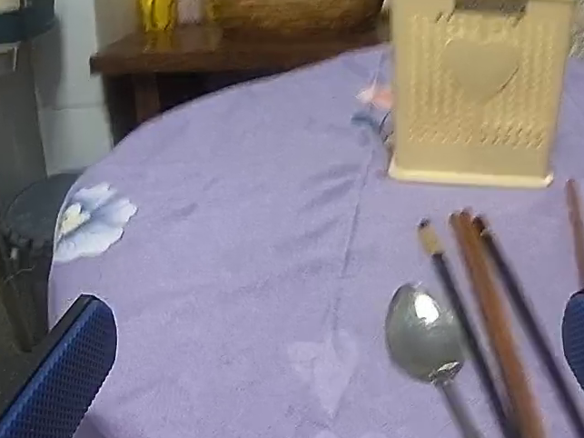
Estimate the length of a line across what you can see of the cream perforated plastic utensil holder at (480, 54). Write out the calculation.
Physical size ~ 13.0 cm
Edge pixels: (392, 81), (561, 86)
Size in the image = sqrt((561 - 392)**2 + (86 - 81)**2) = 169 px
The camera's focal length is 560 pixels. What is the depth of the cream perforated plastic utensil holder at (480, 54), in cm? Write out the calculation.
Distance = focal length * physical size / size in the image = 560 * 13.0 / 169 = 43.1 cm
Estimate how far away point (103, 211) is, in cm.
38.8
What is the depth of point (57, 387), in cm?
7.8
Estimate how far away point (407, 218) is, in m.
0.385
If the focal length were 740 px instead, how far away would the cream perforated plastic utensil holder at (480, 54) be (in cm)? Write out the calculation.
Distance = focal length * physical size / size in the image = 740 * 13.0 / 169 = 56.9 cm
